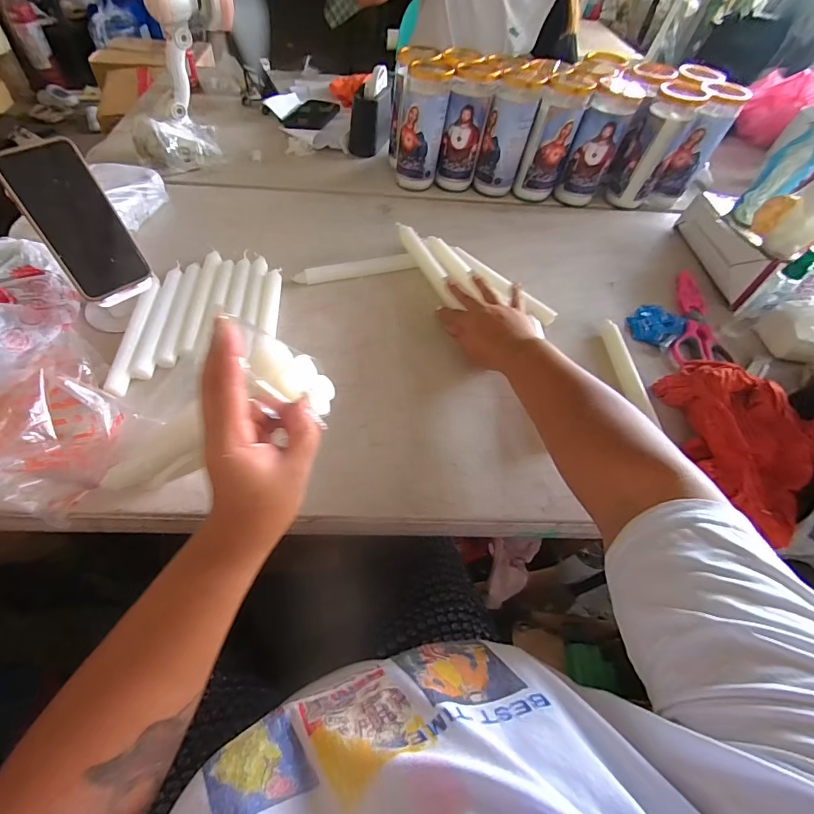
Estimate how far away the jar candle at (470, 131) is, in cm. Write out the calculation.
Endpoints: (482, 56), (447, 191)
True size ≈ 24.3 cm
Apparent size = sqrt((482 - 447)^2 + (191 - 56)^2) = 139 px
Focal length ≈ 420 px
Depth = focal length * true size / apparent size = 420 * 24.3 / 139 = 73.4 cm
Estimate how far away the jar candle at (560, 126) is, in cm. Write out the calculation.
Endpoints: (577, 72), (524, 201)
True size ≈ 24.3 cm
Apparent size = sqrt((577 - 524)^2 + (201 - 72)^2) = 139 px
Depth = focal length * true size / apparent size = 420 * 24.3 / 139 = 73.4 cm
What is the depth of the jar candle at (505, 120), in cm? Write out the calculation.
Endpoints: (531, 60), (488, 196)
True size ≈ 25.2 cm
Apparent size = sqrt((531 - 488)^2 + (196 - 60)^2) = 143 px
Depth = focal length * true size / apparent size = 420 * 25.2 / 143 = 74.0 cm
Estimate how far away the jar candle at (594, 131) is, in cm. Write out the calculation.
Endpoints: (629, 78), (563, 204)
True size ≈ 24.7 cm
Apparent size = sqrt((629 - 563)^2 + (204 - 78)^2) = 142 px
Depth = focal length * true size / apparent size = 420 * 24.7 / 142 = 73.1 cm
